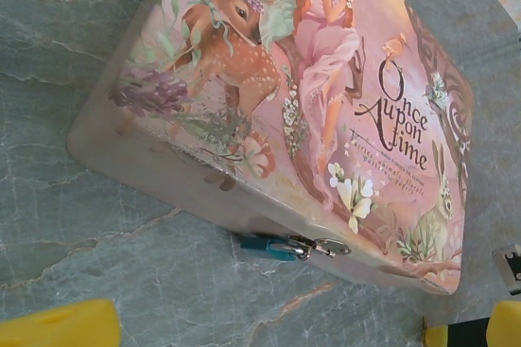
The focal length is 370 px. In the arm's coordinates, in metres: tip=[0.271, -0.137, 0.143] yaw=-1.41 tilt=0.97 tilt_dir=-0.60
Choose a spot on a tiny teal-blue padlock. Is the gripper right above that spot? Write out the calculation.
Tiny teal-blue padlock: pixel (268, 246)
Spot straight below the gripper: (119, 285)
Offset right in the image ≈ 0.069 m
Offset up in the image ≈ 0.019 m
Image right, in the arm's axes = (cos(yaw), sin(yaw)) = (cos(-1.41), sin(-1.41)) = (0.160, -0.987)
Image up, in the arm's axes = (-sin(yaw), cos(yaw)) = (0.987, 0.160)
Move = offset right × image right + offset up × image up = 0.069 × (0.160, -0.987) + 0.019 × (0.987, 0.160) = (0.030, -0.065) m
Target = tip + move = (0.271, -0.137) + (0.030, -0.065) = (0.301, -0.202) m
Distance to move = √(0.030² + (-0.065)²) = 0.072 m
Lined up (within 0.02 m)? 0.072 ≥ 0.02, so no
